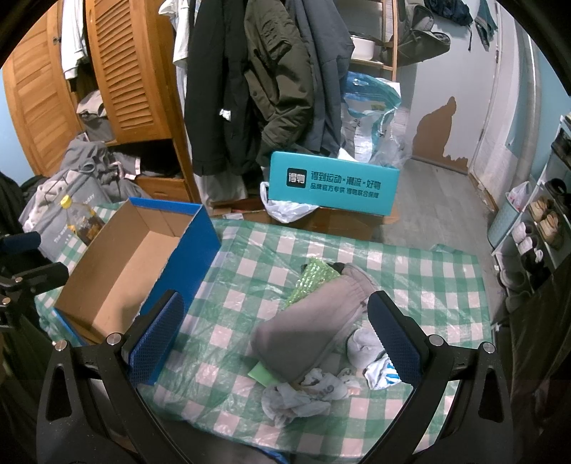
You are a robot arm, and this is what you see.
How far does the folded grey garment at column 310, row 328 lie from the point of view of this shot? About 29.6 cm
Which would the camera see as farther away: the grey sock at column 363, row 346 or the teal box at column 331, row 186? The teal box
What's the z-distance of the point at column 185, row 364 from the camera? About 28.1 cm
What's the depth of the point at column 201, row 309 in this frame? About 34.6 cm
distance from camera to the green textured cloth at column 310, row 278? About 33.9 cm
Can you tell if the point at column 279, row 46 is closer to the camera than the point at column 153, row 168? Yes
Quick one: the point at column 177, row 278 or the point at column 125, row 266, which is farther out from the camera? The point at column 125, row 266
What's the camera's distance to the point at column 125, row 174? About 95.2 cm
